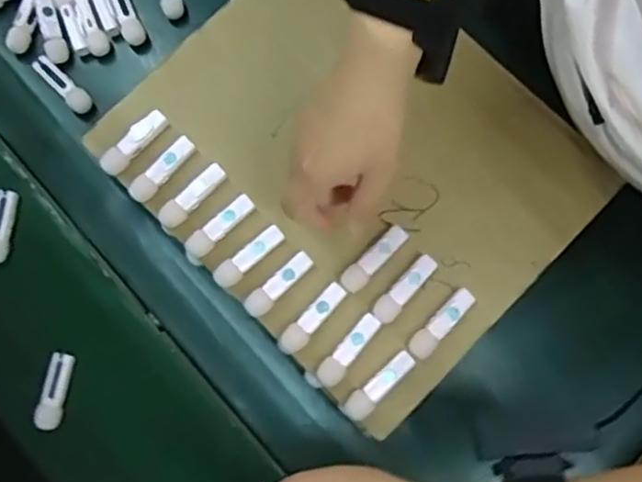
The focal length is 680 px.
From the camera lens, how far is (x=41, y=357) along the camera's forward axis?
1.963ft

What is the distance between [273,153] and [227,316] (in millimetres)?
148

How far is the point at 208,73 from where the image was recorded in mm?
568

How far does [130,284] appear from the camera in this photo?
0.61 m

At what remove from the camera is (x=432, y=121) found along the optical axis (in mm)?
560

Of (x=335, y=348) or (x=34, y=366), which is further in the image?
(x=34, y=366)

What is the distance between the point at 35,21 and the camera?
24.56 inches

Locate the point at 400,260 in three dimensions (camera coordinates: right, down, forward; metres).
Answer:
(0.065, 0.016, 0.552)

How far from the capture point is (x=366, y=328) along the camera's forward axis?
0.53m

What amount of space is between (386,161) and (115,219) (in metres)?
0.28

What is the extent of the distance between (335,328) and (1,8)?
0.44 m

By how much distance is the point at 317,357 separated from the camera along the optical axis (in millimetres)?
536

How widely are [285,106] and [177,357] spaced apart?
239mm

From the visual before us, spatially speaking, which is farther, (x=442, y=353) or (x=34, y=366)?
(x=34, y=366)

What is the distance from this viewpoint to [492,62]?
1.829 feet

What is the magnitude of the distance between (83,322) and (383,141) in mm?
330

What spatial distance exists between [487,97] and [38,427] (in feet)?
1.55

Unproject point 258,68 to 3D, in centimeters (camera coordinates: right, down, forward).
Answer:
(-5.2, -14.5, 56.9)

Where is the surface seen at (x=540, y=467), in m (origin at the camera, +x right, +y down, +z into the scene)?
(0.126, 0.130, 0.388)

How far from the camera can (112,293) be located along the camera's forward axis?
60.5 cm
